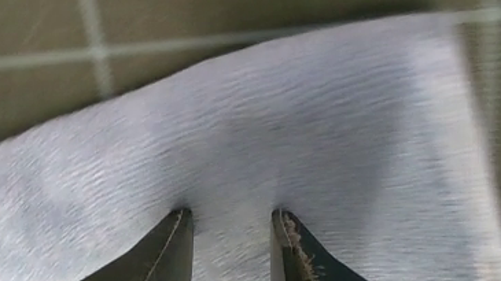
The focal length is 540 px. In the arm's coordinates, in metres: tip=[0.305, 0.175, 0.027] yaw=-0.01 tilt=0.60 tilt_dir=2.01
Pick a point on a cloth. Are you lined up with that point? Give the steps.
Cloth: at (345, 126)
Going straight down, the gripper lands at: (232, 224)
Offset right in the picture ≈ 0.029 m
Offset up in the picture ≈ 0.030 m
Picture right, in the arm's axes = (cos(yaw), sin(yaw)) = (cos(-0.01), sin(-0.01)) = (1.000, -0.010)
Picture up, in the arm's axes = (-sin(yaw), cos(yaw)) = (0.010, 1.000)
Move = offset right × picture right + offset up × picture up = 0.029 × (1.000, -0.010) + 0.030 × (0.010, 1.000) = (0.029, 0.030) m
Target = tip + move = (0.305, 0.175) + (0.029, 0.030) = (0.334, 0.205) m
Distance to move = √(0.029² + 0.030²) = 0.042 m
Lined up (within 0.02 m)? 0.042 ≥ 0.02, so no
